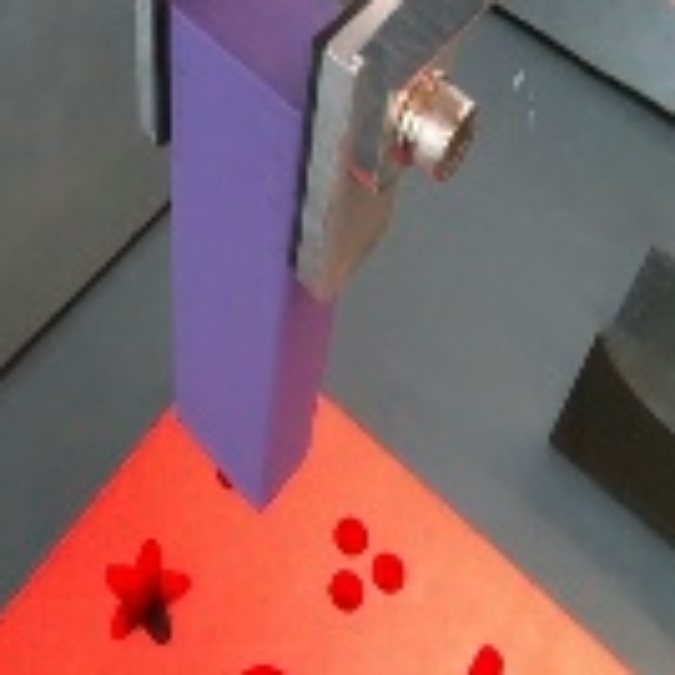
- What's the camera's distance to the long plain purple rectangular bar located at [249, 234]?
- Approx. 0.147 meters.
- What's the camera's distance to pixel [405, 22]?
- Approx. 0.113 meters.
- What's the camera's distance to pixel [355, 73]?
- Approx. 0.111 meters.
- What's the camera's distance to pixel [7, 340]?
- Approx. 0.433 meters.
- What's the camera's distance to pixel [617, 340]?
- Approx. 0.492 meters.
